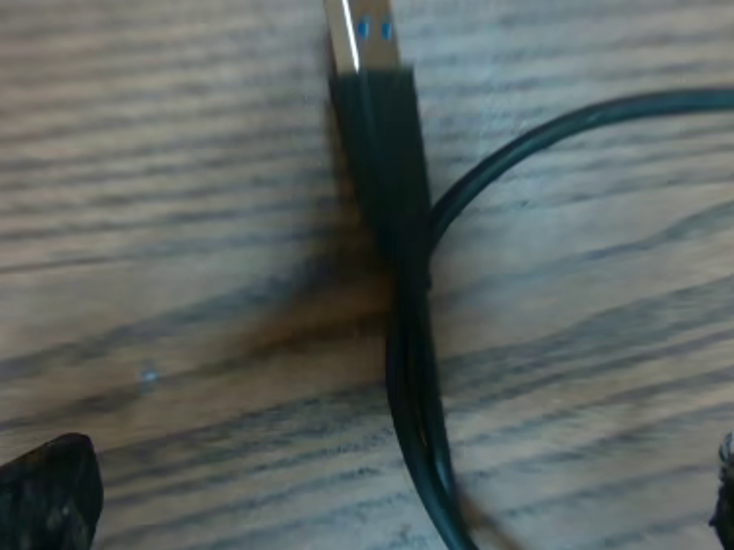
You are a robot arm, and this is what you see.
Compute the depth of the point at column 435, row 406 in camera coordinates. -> Approx. 119 mm.
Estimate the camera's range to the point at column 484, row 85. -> Approx. 114 mm.
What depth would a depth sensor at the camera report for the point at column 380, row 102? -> Approx. 102 mm.
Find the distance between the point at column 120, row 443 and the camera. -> Approx. 122 mm.
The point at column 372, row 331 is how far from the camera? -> Approx. 119 mm.
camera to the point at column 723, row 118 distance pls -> Approx. 113 mm.
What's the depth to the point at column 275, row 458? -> Approx. 122 mm.
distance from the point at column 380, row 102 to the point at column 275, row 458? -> Approx. 68 mm.
